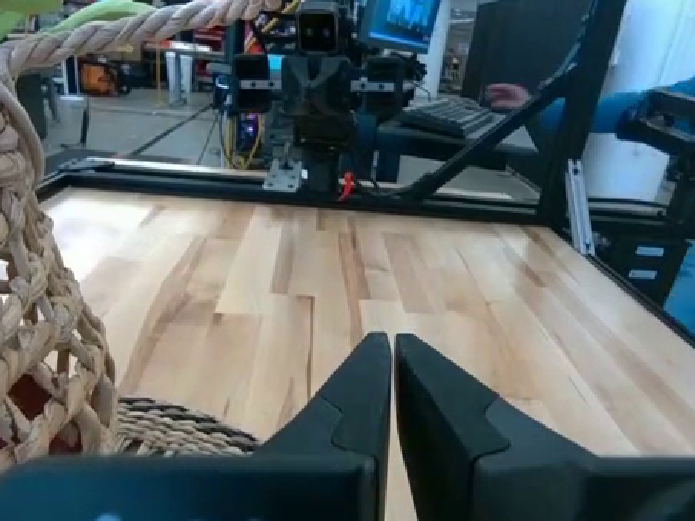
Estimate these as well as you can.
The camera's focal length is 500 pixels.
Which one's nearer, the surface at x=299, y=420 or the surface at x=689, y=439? the surface at x=299, y=420
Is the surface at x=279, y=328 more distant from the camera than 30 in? nope
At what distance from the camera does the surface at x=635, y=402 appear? roughly 12.8 in
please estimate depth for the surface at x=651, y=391 roughly 13.3 in
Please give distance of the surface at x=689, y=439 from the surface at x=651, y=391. roughly 1.6 in
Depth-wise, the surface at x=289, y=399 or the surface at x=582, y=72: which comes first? the surface at x=289, y=399
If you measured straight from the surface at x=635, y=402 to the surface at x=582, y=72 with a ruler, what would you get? roughly 20.3 in
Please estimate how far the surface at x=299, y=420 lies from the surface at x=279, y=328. roughly 11.3 in
